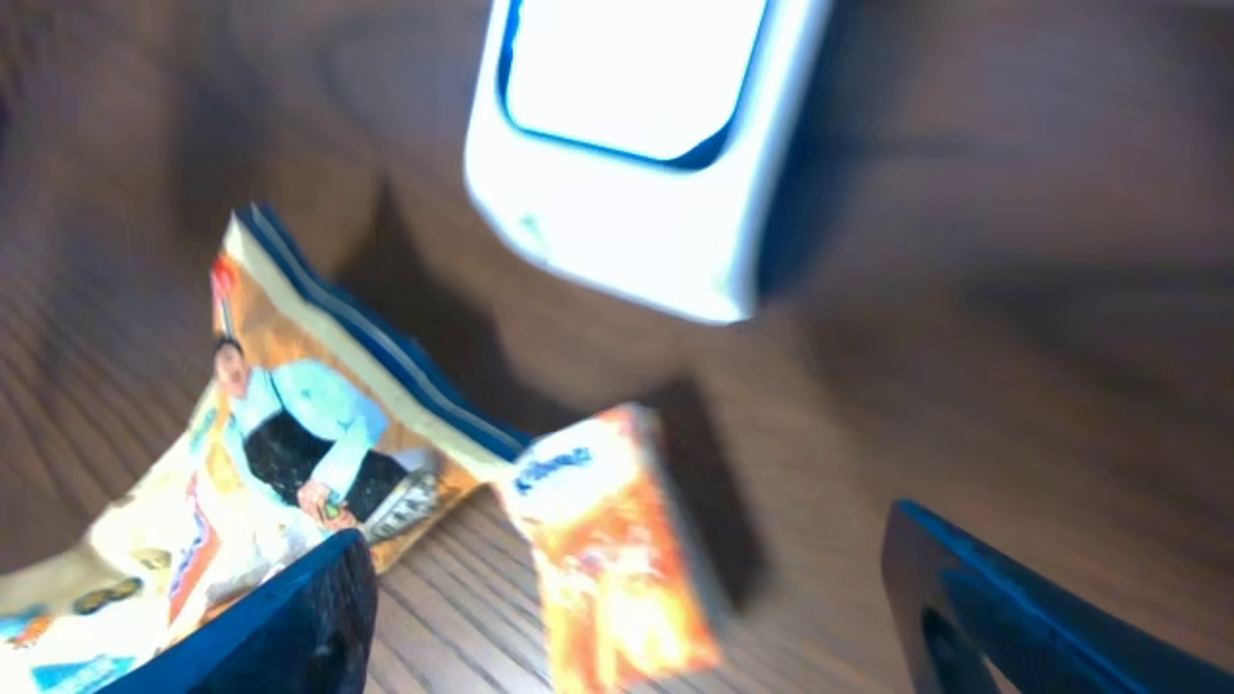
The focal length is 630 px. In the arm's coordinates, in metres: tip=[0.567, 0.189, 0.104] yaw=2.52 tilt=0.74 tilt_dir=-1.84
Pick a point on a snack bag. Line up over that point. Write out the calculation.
Snack bag: pixel (627, 579)
Going straight down, the gripper lands at: (716, 542)
Offset right in the image ~ -0.019 m
Offset up in the image ~ -0.009 m
Image right, in the arm's axes = (cos(yaw), sin(yaw)) = (cos(2.52), sin(2.52)) = (-0.813, 0.582)
Image up, in the arm's axes = (-sin(yaw), cos(yaw)) = (-0.582, -0.813)
Move = offset right * image right + offset up * image up = -0.019 * (-0.813, 0.582) + (-0.009) * (-0.582, -0.813) = (0.021, -0.004) m
Target = tip + move = (0.567, 0.189) + (0.021, -0.004) = (0.588, 0.185) m
Length of the move = sqrt(0.021**2 + (-0.004)**2) = 0.021 m
Lined up already (within 0.02 m)? 0.021 >= 0.02, so no
